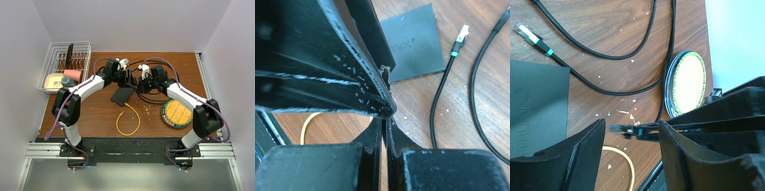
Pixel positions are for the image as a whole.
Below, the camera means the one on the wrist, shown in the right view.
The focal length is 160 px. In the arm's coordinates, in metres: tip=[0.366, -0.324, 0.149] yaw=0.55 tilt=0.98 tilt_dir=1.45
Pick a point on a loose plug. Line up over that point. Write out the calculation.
Loose plug: at (528, 34)
Going straight down, the gripper lands at: (575, 103)
Offset right in the picture ≈ -0.057 m
Offset up in the picture ≈ 0.094 m
Picture right, in the arm's axes = (cos(yaw), sin(yaw)) = (cos(0.55), sin(0.55)) = (0.853, 0.523)
Picture up, in the arm's axes = (-sin(yaw), cos(yaw)) = (-0.523, 0.853)
Move = offset right × picture right + offset up × picture up = -0.057 × (0.853, 0.523) + 0.094 × (-0.523, 0.853) = (-0.098, 0.050) m
Target = tip + move = (0.366, -0.324) + (-0.098, 0.050) = (0.268, -0.274) m
Distance to move = √((-0.098)² + 0.050²) = 0.110 m
Already lined up (within 0.02 m)? 0.110 ≥ 0.02, so no
